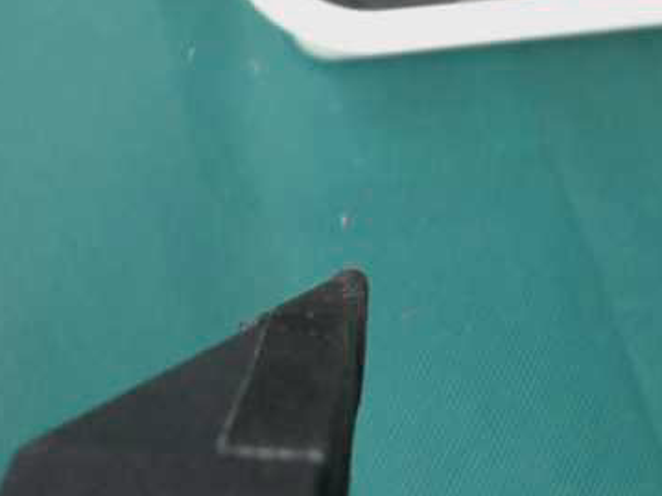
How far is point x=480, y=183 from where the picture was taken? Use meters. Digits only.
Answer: 0.326
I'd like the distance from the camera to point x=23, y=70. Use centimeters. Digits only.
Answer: 31.6
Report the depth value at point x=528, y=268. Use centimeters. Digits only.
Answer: 31.7
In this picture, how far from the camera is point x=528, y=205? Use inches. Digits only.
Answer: 12.8
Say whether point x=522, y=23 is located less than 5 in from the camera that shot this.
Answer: no
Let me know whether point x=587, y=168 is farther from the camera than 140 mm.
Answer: yes
